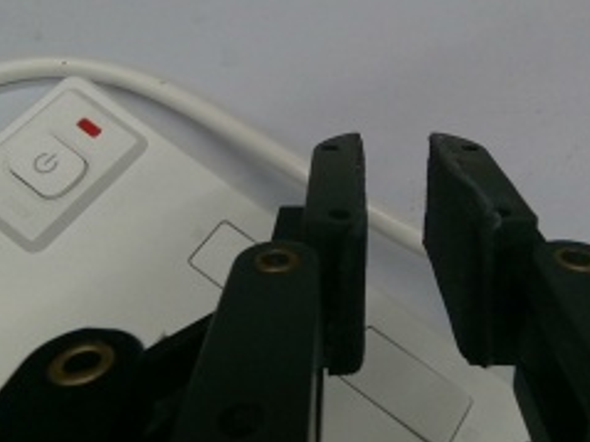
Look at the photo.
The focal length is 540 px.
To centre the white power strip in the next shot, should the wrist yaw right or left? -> left
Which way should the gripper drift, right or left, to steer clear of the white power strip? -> right
